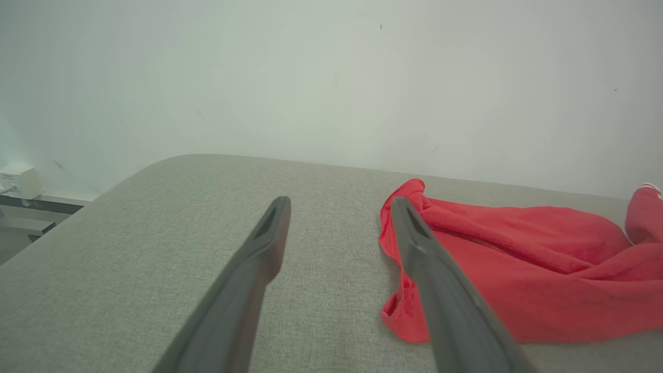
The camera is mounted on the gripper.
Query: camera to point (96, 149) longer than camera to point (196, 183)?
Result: yes
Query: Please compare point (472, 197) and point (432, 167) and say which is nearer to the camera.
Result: Point (472, 197) is closer to the camera.
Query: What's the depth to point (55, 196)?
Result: Close to 28.3 inches.
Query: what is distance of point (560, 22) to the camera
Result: Looks like 19.1 inches.
